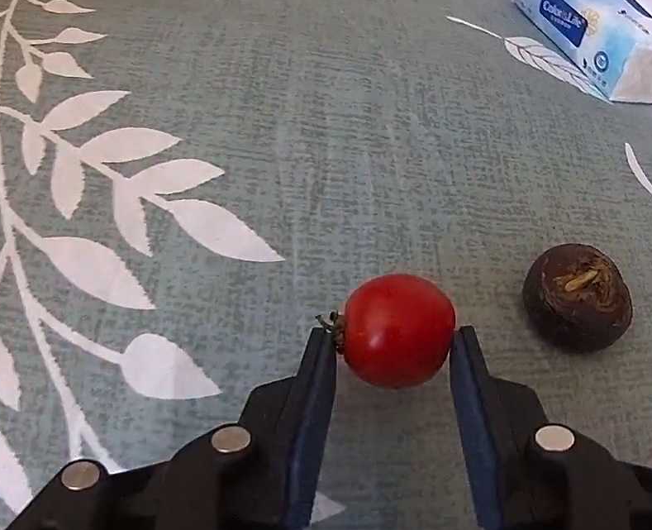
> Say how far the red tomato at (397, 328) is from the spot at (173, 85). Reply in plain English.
About 0.147 m.
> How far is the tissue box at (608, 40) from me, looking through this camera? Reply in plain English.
Estimated at 0.238 m.
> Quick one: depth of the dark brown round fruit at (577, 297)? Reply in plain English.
Depth: 0.147 m.
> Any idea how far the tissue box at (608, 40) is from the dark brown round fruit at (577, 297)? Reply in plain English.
It's about 0.185 m.
